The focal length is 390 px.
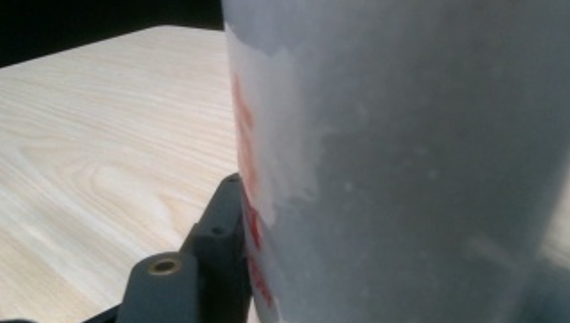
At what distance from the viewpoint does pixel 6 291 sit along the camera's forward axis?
18.6 centimetres

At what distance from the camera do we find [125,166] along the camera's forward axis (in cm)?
27.9

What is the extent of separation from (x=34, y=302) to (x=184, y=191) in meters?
0.10

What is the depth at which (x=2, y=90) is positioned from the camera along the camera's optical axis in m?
0.45

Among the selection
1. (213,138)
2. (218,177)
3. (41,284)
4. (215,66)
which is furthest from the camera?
(215,66)

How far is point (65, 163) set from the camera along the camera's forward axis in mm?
293

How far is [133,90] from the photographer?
41.7 cm

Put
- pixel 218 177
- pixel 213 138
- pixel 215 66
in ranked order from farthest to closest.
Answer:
pixel 215 66 > pixel 213 138 > pixel 218 177

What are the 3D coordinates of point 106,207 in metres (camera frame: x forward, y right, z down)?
(0.238, -0.108, 0.028)

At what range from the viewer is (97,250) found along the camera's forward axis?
0.20 meters

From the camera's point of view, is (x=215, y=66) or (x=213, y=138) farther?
(x=215, y=66)

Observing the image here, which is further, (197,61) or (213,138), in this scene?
(197,61)

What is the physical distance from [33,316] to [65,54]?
1.642 feet

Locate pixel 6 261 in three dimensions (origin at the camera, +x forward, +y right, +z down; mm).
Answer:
(205, -145, 52)

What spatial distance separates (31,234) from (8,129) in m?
0.18

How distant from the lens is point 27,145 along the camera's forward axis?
325 mm

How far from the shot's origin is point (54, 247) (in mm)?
211

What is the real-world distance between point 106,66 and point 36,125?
0.16 metres

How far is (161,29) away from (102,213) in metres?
0.50

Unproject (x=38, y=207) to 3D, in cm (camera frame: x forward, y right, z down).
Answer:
(24.6, -15.3, 2.9)

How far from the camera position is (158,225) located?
218 mm

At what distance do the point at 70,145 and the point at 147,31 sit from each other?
39.4cm

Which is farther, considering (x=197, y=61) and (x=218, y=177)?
(x=197, y=61)
